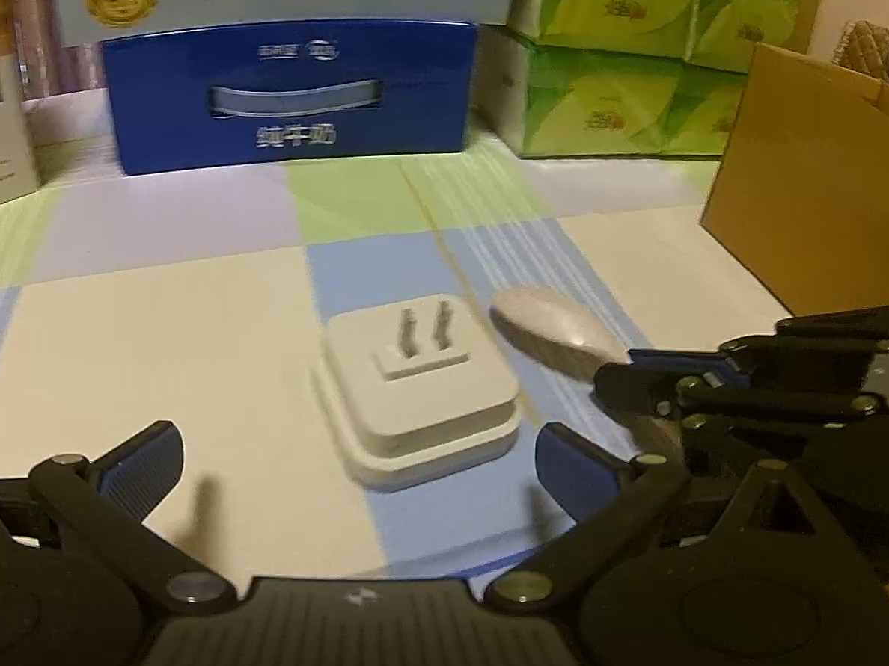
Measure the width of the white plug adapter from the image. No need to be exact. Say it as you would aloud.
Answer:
Six centimetres.
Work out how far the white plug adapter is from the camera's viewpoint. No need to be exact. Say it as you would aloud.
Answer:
Seventeen centimetres.
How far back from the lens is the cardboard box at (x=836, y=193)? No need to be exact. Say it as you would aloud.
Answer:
Twenty-one centimetres.
